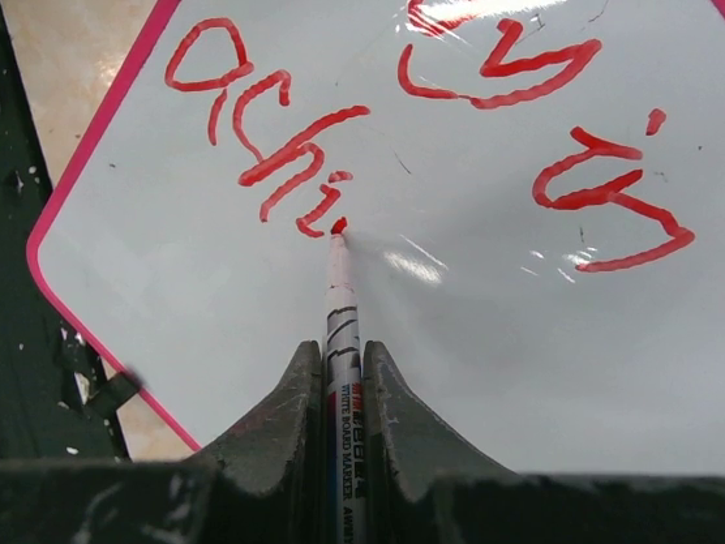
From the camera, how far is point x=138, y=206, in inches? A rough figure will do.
Somewhere near 9 inches.
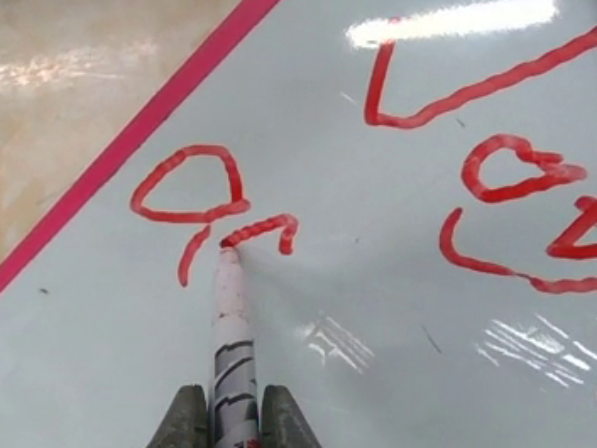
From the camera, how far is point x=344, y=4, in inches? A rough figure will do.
Somewhere near 6 inches.
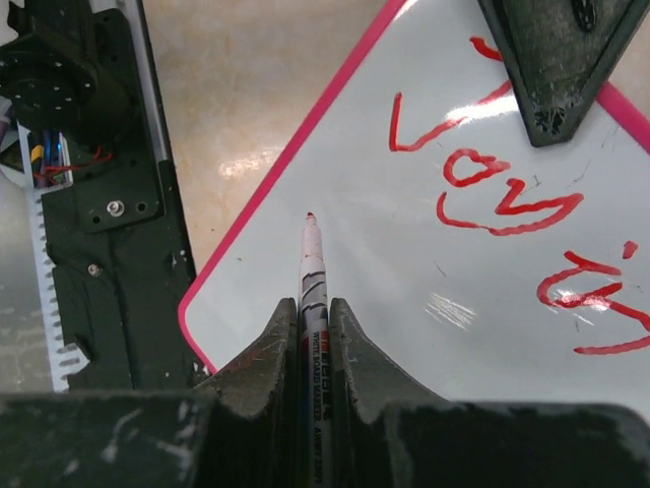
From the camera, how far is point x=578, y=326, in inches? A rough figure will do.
Somewhere near 6 inches.
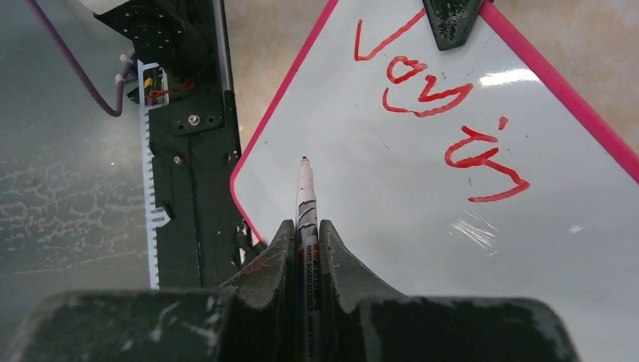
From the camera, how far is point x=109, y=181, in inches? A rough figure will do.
Somewhere near 17 inches.
